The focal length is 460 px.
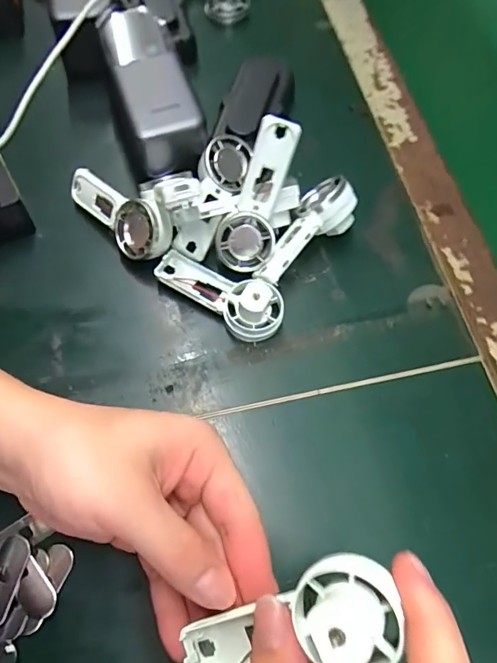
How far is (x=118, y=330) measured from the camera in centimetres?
31.8

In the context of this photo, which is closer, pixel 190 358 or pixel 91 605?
pixel 91 605

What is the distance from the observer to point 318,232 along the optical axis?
34.5 centimetres

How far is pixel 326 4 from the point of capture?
497 millimetres

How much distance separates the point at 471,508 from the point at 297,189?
9.58 inches

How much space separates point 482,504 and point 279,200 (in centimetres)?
23.5

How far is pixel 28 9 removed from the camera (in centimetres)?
44.6

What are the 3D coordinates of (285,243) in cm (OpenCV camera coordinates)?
(2.5, -5.8, 33.9)

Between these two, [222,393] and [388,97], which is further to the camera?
[388,97]

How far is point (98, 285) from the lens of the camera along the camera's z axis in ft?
1.095

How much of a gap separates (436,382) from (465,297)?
72 mm

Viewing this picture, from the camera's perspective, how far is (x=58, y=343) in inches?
12.34

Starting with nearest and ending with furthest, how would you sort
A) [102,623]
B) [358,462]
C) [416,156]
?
1. [102,623]
2. [358,462]
3. [416,156]

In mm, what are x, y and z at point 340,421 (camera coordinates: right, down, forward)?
(60, 62, 302)

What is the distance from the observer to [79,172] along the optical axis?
0.353m

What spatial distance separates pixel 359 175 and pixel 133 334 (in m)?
0.224

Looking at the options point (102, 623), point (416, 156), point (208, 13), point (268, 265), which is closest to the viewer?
point (102, 623)

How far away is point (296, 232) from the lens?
1.108 feet

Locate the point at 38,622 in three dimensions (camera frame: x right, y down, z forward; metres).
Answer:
(-0.118, 0.165, 0.229)

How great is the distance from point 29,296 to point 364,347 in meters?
0.243

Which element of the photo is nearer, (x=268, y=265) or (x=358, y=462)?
(x=358, y=462)

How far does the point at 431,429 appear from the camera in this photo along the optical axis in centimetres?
30.2

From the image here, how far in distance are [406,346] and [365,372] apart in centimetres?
3.6
